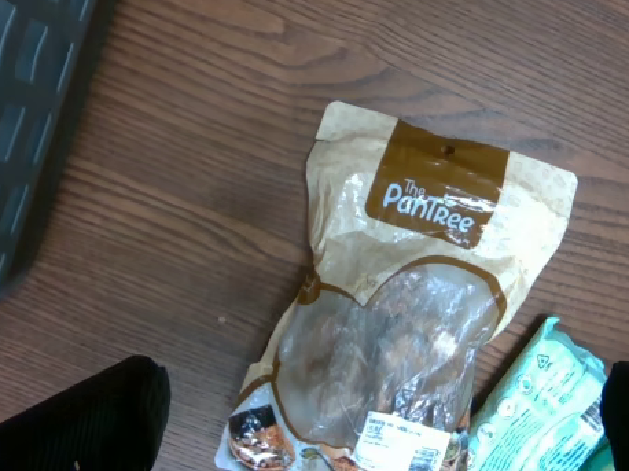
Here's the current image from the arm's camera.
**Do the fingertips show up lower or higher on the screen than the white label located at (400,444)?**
higher

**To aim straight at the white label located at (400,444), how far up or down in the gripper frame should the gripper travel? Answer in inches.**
5.8 down

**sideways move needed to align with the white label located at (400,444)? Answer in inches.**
0.5 right

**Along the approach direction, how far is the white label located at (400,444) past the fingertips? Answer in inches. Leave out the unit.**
3.9

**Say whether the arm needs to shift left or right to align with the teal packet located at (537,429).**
right

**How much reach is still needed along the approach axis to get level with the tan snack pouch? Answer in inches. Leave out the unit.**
6.2

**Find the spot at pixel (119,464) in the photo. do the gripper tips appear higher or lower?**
higher

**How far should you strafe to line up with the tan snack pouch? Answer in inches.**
1.4 right

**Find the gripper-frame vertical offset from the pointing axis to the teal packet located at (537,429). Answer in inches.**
6.2 down

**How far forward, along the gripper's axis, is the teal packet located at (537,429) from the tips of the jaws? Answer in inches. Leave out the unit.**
4.6

